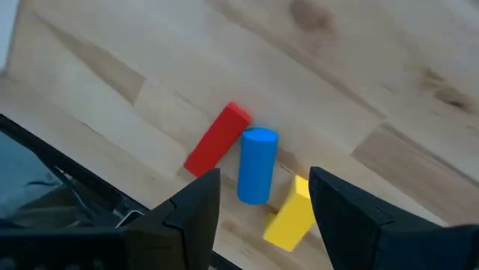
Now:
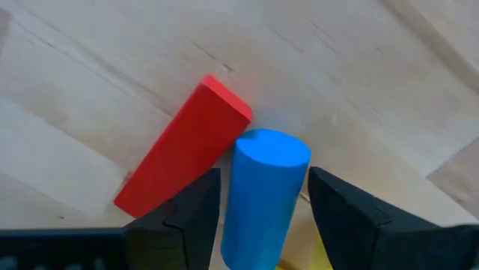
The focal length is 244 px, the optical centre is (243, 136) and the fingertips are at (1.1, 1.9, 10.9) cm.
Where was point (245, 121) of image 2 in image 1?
[247, 123]
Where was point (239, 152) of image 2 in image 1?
[244, 137]
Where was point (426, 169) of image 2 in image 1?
[348, 149]
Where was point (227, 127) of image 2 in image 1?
[239, 126]
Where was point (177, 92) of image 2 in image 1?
[216, 110]
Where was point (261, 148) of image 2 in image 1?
[254, 135]
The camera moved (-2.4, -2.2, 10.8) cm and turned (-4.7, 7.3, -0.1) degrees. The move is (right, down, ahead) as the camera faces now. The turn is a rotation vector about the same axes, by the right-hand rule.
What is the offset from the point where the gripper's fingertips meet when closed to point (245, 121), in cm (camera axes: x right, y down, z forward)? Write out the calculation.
Same point in image 1: (247, 123)
Lens distortion: small
With the camera's turn undone = (247, 123) rotated by (4.7, -7.3, 0.1) degrees = (216, 103)
Parallax in x = 216 − 245 = -29 px
Pixels from centre = 216 − 243 = -27 px
Depth = (focal length × move right − pixels from centre × move ahead) ÷ parallax = (244 × (-2.4) − (-27) × 10.8) ÷ (-29) = (-585.6 − (-291.6)) ÷ (-29) = -294 ÷ (-29) = 10.1 cm
Right of the camera = (x − centre x) × depth ÷ focal length = (245 − 243) × 10.1 ÷ 244 = 0.1 cm
Down from the camera = (y − centre y) × depth ÷ focal length = (121 − 136) × 10.1 ÷ 244 = -0.6 cm
Offset = (right, down, depth) − fingertips = (0.1, -0.6, 10.1) − (1.1, 1.9, 10.9) = (-1.0, -2.5, -0.8) cm
Between the fingers? no
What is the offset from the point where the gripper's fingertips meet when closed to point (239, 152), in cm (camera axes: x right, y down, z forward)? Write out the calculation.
Same point in image 1: (244, 137)
Lens distortion: small
With the camera's turn undone = (244, 137) rotated by (4.7, -7.3, 0.1) degrees = (213, 117)
Parallax in y = 117 − 152 = -35 px
Pixels from centre = 117 − 136 = -19 px
Depth = (focal length × move down − pixels from centre × move ahead) ÷ parallax = (244 × (-2.2) − (-19) × 10.8) ÷ (-35) = (-536.8 − (-205.2)) ÷ (-35) = -331.6 ÷ (-35) = 9.5 cm
Right of the camera = (x − centre x) × depth ÷ focal length = (239 − 243) × 9.5 ÷ 244 = -0.2 cm
Down from the camera = (y − centre y) × depth ÷ focal length = (152 − 136) × 9.5 ÷ 244 = 0.6 cm
Offset = (right, down, depth) − fingertips = (-0.2, 0.6, 9.5) − (1.1, 1.9, 10.9) = (-1.3, -1.3, -1.4) cm
Between the fingers? maybe
